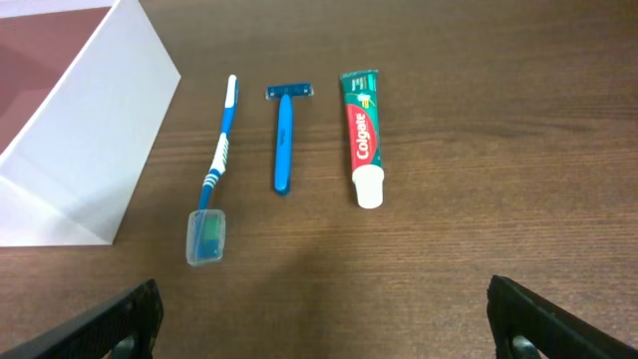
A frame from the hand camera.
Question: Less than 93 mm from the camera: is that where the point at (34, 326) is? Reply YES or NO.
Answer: NO

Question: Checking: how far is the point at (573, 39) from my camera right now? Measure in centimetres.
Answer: From the viewpoint of this photo, the point at (573, 39) is 30.0 cm away.

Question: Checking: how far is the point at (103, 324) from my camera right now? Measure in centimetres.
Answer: The point at (103, 324) has a depth from the camera of 7.4 cm.

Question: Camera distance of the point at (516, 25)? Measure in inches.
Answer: The camera sees the point at (516, 25) at a depth of 12.7 in.

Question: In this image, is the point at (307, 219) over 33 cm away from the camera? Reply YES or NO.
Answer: NO

